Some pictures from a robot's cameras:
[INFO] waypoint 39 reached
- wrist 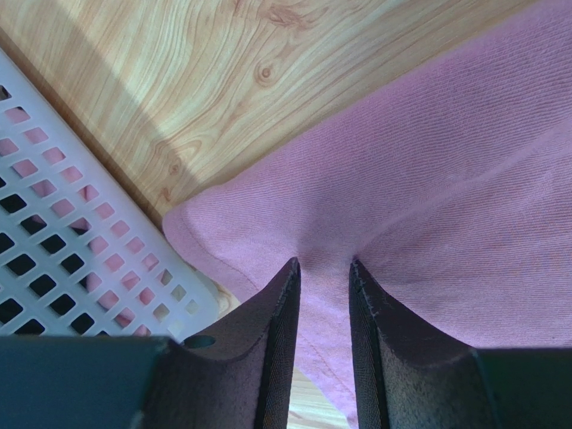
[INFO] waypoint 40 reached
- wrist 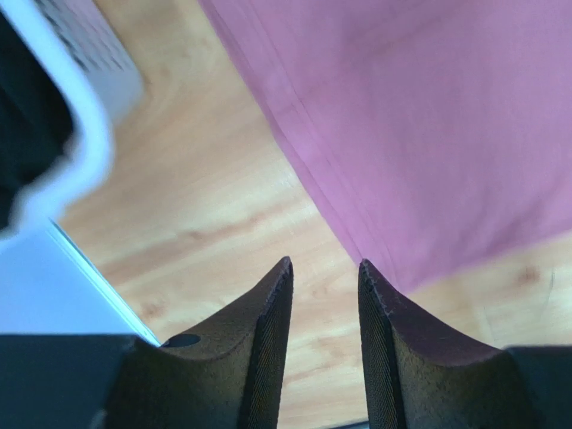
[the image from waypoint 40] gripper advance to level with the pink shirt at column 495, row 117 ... 127 mm
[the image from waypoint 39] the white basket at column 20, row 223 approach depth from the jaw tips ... 10 mm
